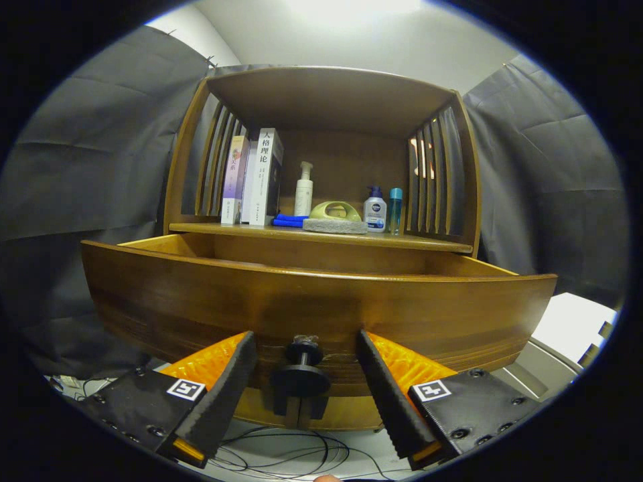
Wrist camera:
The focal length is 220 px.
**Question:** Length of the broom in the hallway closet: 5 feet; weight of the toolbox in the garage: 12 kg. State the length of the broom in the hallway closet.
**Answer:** The broom in the hallway closet is 5 feet long.

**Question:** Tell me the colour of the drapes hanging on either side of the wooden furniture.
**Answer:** The drapes are dark grey.

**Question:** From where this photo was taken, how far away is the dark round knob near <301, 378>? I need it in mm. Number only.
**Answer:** 107

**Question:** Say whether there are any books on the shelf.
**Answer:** Yes, there are.

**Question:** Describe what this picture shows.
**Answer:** A two-jawed gripper is in front of a wooden cabinet with an open drawer, and books, bottles and other small items stand on the shelf above it.

